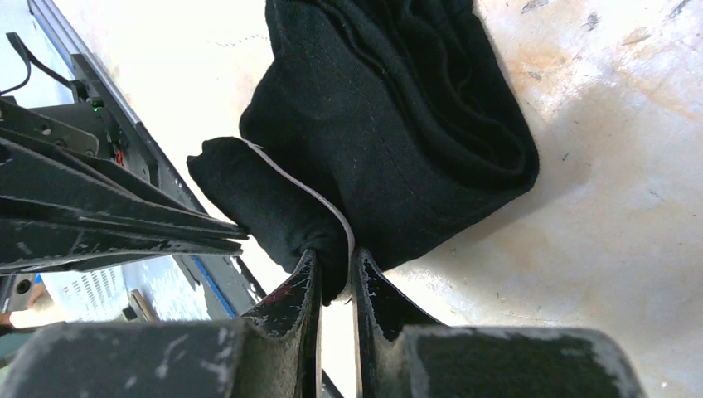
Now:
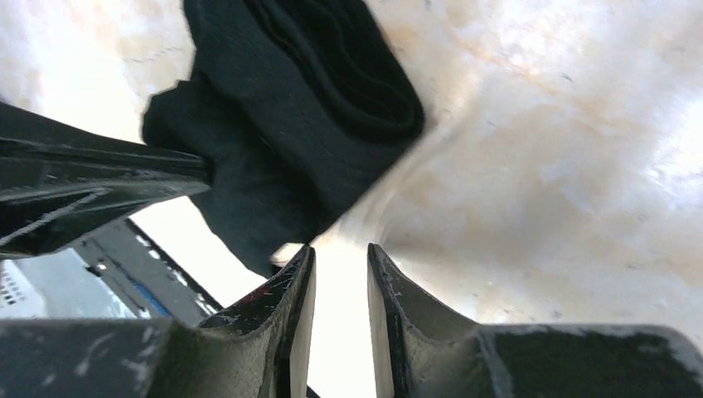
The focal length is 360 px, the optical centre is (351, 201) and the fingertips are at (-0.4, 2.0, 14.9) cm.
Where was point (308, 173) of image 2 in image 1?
[378, 209]
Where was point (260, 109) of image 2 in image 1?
[335, 132]
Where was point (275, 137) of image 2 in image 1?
[345, 164]
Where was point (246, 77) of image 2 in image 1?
[324, 97]
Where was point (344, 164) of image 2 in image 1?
[425, 206]
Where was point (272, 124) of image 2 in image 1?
[344, 149]
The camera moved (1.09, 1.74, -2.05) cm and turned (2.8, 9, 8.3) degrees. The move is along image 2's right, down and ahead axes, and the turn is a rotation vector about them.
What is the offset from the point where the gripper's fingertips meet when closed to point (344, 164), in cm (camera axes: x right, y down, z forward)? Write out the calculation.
Match in image 1: (425, 206)
Lens distortion: small
With the camera's turn undone = (425, 206) rotated by (-2.8, -9, -8.3) degrees = (369, 217)
Disparity in y = 217 - 164 = 53 px
Pixels from centre = 217 - 201 = 16 px
Depth = (focal length × move down - pixels from centre × move ahead) / disparity = (360 × 1.74 - 16 × (-2.05)) / 53 = (626.4 - (-32.8)) / 53 = 659.2 / 53 = 12.4 cm
Right of the camera = (x - centre x) × depth / focal length = (344 - 351) × 12.4 / 360 = -0.2 cm
Down from the camera = (y - centre y) × depth / focal length = (164 - 201) × 12.4 / 360 = -1.3 cm
From the fingertips = (right, down, depth) - fingertips = (-0.2, -1.3, 12.4) - (-0.4, 2.0, 14.9) = (0.2, -3.3, -2.5) cm
Would the fingertips close on that exact spot? no
